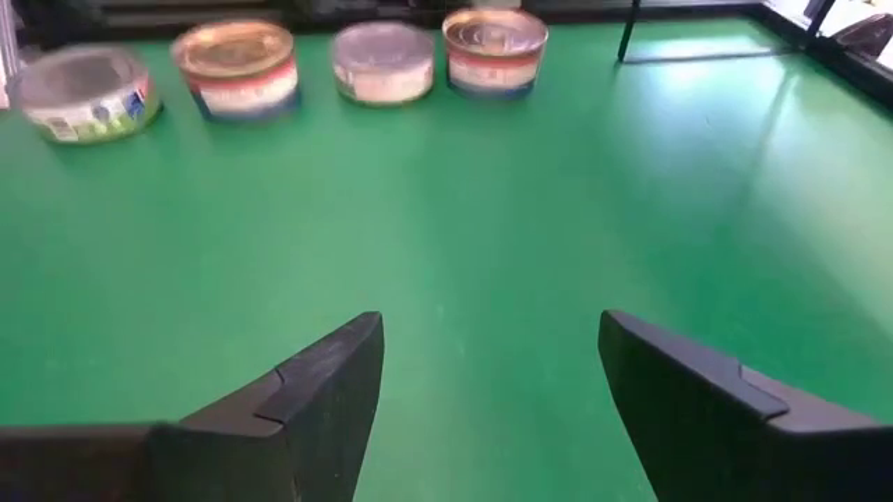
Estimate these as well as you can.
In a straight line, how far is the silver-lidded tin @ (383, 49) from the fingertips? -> 32.2 cm.
